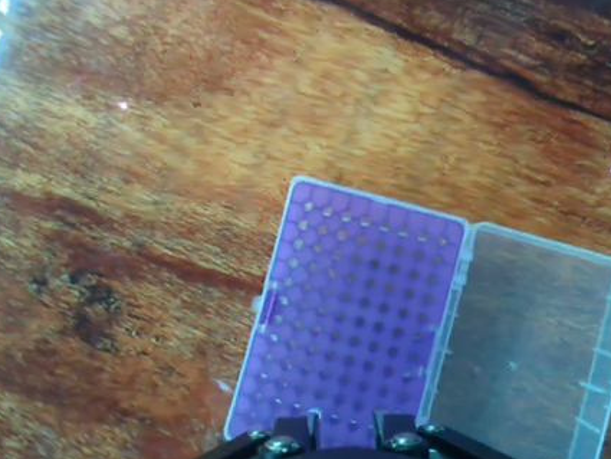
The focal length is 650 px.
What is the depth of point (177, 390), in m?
0.337
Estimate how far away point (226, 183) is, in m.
0.340
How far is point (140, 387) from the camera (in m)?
0.338
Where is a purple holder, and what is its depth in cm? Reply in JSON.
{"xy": [365, 259], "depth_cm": 29.0}
